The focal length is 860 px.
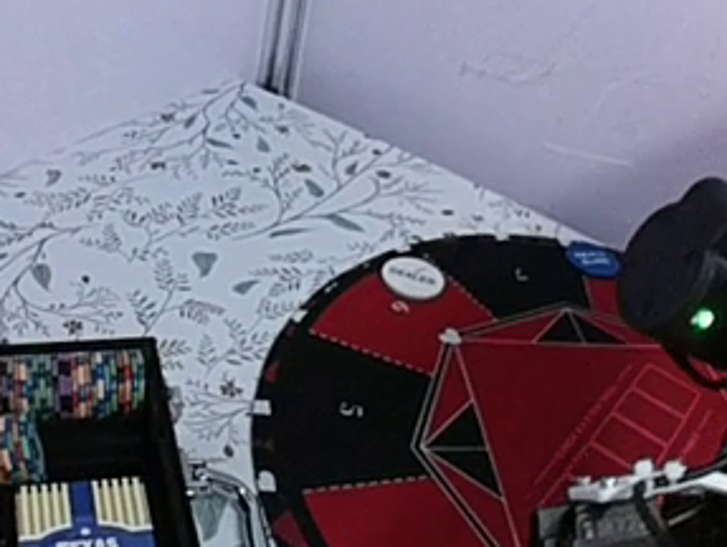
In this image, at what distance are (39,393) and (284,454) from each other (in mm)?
142

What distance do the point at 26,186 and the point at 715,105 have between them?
581 mm

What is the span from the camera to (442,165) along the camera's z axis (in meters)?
0.88

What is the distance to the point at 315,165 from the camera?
0.77 metres

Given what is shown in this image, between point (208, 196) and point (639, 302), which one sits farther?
point (208, 196)

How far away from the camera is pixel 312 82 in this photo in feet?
3.03

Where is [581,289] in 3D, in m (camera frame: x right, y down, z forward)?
(0.174, 0.013, 0.676)

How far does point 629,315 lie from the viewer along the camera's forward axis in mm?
345

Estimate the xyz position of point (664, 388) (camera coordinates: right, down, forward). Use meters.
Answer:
(0.217, 0.083, 0.592)

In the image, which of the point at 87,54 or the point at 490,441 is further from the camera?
the point at 87,54

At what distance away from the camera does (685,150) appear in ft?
2.38

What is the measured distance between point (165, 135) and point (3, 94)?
170 millimetres

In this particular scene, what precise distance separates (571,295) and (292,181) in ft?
0.83

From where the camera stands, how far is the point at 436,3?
2.635 ft

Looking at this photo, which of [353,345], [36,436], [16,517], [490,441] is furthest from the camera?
[353,345]

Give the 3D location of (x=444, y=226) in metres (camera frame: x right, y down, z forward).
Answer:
(0.067, -0.039, 0.717)

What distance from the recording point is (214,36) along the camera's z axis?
0.83 metres

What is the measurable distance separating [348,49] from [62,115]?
31.8 centimetres

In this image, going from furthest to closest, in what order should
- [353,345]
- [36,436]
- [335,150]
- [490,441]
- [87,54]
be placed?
[335,150] > [87,54] > [353,345] > [490,441] > [36,436]

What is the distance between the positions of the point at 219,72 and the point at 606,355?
1.600 feet

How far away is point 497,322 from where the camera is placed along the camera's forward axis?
62.1 centimetres

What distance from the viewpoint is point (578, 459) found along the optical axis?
519 mm
